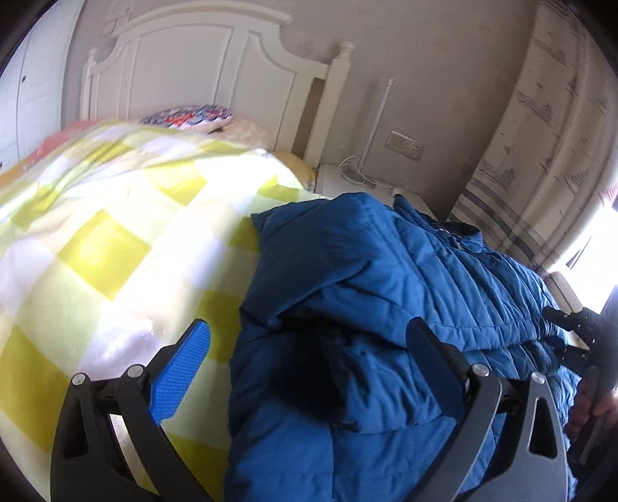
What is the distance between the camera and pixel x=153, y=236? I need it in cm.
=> 15.8
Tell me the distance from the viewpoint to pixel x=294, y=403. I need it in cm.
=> 11.2
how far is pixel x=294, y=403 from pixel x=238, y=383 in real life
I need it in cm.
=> 3.4
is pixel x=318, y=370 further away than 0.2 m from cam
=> No
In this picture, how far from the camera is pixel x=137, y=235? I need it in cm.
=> 14.9
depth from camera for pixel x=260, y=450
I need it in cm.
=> 8.8
